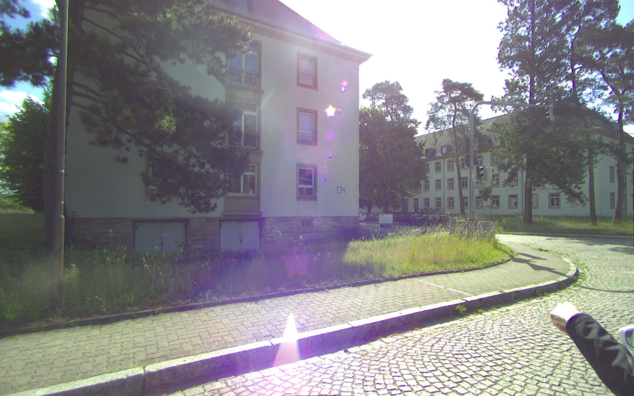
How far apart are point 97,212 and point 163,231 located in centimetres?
305

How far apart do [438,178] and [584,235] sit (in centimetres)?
4970

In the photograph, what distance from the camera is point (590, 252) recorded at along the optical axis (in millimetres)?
12293

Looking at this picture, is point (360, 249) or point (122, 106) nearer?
point (122, 106)

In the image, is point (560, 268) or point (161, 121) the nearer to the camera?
point (161, 121)

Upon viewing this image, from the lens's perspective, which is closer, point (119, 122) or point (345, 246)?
point (119, 122)

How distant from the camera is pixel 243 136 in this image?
22241mm

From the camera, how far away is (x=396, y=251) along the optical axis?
8754 millimetres

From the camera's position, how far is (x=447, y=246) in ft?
29.6

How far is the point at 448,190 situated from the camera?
63.2 meters

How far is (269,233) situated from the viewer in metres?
19.5

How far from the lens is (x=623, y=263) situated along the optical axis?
31.4 feet

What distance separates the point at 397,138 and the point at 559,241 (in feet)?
66.8

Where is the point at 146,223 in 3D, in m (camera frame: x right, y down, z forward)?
(-8.79, 1.14, 16.55)

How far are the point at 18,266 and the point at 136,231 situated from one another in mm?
9987

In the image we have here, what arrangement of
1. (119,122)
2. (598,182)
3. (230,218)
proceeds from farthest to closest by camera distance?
(598,182)
(230,218)
(119,122)

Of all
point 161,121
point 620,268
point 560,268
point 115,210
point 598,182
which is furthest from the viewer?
point 598,182

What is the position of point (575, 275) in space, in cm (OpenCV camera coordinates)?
(638, 179, 809)

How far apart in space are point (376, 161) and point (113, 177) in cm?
2551

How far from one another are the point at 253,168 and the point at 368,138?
22616 mm

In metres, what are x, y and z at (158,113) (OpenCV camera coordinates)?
(-3.76, -1.95, 7.60)

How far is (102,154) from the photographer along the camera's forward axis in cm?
1530

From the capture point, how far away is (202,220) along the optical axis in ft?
57.6
